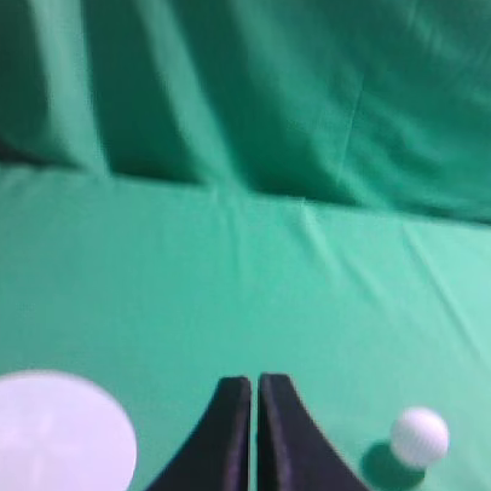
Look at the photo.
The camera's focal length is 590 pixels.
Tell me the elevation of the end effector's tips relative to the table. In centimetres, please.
I'd estimate 23.4 cm.
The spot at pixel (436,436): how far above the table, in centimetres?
Its height is 3.5 cm.
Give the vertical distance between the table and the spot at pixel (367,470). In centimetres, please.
It's 0.0 cm up.
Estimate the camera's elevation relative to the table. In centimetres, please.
The camera is at 32.4 cm.
